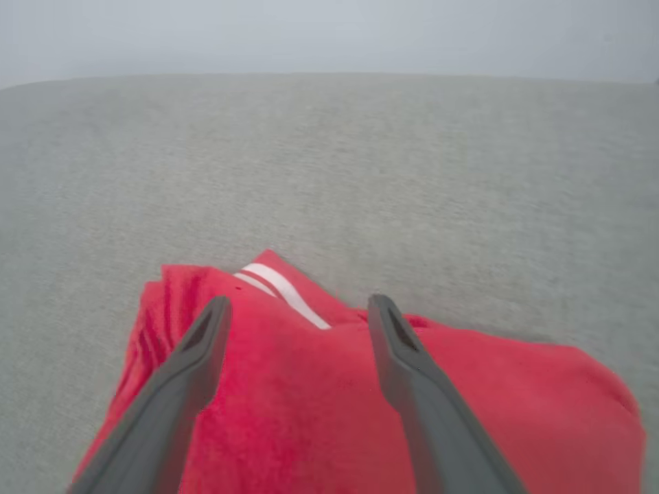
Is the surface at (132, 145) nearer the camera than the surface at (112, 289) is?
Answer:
No
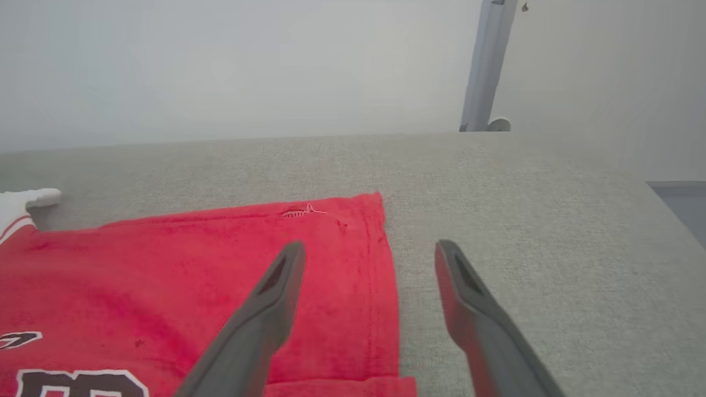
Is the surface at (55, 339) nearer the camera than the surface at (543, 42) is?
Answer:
Yes
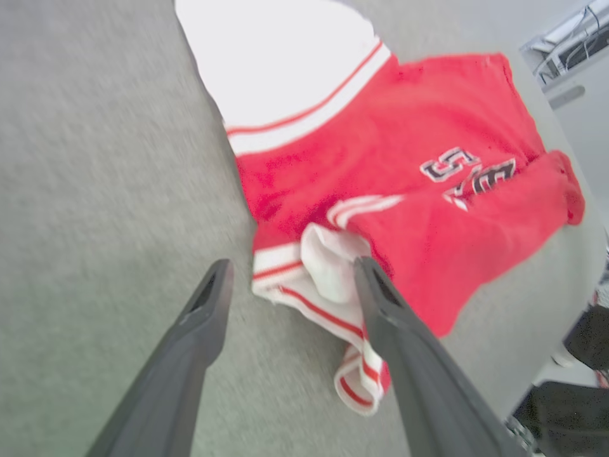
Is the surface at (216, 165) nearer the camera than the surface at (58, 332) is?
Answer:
No
